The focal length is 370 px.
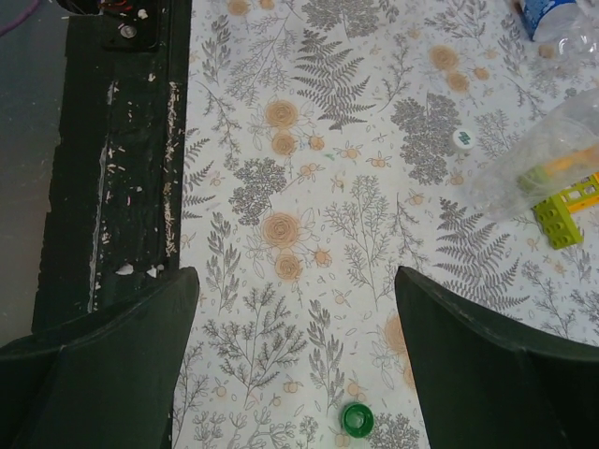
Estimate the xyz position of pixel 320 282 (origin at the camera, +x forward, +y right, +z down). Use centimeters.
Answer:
(39.2, 2.2, 5.8)

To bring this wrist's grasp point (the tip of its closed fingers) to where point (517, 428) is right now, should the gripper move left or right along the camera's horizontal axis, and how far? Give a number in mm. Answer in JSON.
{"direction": "right", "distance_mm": 42}

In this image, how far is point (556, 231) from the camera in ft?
1.34

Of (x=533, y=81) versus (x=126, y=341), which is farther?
(x=533, y=81)

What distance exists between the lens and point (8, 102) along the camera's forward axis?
0.43 meters

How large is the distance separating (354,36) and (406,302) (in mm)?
457

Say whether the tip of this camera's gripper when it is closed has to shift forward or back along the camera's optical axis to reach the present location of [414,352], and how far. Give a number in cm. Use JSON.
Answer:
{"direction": "back", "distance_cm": 2.5}

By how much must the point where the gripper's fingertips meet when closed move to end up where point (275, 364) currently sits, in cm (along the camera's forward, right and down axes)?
(21.6, -2.3, 11.6)

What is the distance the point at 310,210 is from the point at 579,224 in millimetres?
324

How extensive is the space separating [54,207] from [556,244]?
0.56 metres

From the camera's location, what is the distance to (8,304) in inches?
14.33

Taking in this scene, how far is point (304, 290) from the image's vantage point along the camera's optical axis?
388mm

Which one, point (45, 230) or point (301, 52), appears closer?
point (45, 230)

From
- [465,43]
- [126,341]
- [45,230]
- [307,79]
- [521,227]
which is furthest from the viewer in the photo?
[465,43]

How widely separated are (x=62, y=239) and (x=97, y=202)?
0.172 feet

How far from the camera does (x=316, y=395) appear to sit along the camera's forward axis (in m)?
0.36

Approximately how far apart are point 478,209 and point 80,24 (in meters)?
0.55

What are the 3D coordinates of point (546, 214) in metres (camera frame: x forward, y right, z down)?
(0.417, 0.282, -0.016)

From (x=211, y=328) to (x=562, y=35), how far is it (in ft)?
1.98

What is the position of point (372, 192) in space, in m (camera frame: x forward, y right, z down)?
(0.427, 0.084, -0.042)

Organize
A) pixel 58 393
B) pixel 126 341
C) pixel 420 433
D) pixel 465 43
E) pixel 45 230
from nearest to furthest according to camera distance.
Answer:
pixel 58 393, pixel 126 341, pixel 420 433, pixel 45 230, pixel 465 43

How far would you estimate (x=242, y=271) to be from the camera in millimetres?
390

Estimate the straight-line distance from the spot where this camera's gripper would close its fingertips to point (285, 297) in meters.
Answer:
0.24

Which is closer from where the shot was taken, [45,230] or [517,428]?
[517,428]

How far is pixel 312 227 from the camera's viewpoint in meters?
0.41

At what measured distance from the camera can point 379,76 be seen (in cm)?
47.5

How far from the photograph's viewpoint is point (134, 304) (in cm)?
10.1
